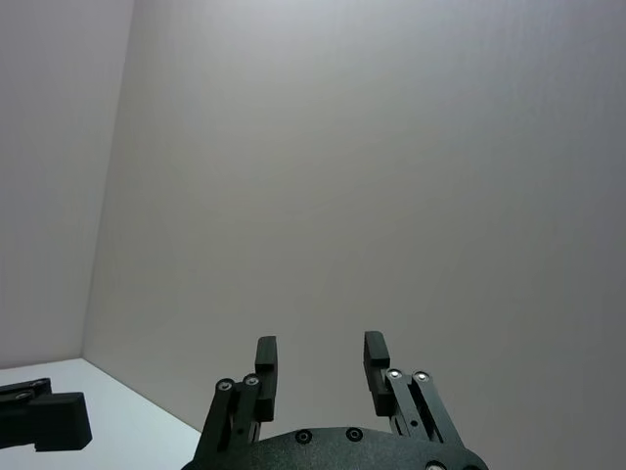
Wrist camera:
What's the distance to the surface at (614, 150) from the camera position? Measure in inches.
12.8
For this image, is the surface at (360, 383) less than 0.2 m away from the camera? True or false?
false
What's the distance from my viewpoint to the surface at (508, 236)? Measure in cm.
36.7
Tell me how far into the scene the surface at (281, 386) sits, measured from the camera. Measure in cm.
50.7
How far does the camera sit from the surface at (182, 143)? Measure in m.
0.653
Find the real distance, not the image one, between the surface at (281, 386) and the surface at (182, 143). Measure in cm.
42.4
